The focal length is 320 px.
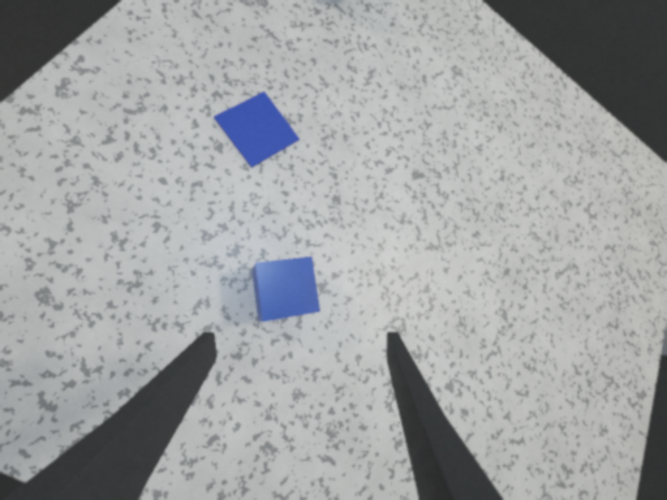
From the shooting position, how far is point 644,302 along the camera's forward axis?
19.28 inches

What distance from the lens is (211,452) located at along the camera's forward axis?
11.20 inches

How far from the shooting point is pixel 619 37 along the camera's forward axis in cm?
194.9

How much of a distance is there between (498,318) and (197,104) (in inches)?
16.72

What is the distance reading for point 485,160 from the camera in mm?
445

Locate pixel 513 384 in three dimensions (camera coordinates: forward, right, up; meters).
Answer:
(0.392, 0.218, -0.163)

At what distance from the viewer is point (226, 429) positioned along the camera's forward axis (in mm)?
291

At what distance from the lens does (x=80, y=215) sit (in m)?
0.29

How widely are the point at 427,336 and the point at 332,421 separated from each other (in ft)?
0.45

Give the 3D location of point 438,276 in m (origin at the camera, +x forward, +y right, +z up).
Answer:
(0.388, 0.125, -0.032)

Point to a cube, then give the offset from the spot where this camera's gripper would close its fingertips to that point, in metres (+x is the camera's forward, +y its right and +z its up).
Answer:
(285,288), offset (0.138, -0.027, 0.008)

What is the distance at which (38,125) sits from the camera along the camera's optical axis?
290mm

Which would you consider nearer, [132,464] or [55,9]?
[132,464]

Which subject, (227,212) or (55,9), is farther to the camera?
(55,9)

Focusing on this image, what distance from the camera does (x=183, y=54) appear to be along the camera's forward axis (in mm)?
343

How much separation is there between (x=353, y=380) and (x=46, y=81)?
0.41 m

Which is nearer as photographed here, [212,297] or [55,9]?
[212,297]

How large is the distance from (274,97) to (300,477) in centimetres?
39.2

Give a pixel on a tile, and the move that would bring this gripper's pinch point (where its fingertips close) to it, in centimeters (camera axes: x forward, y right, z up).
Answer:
(257,129), offset (20.6, -6.8, 17.1)
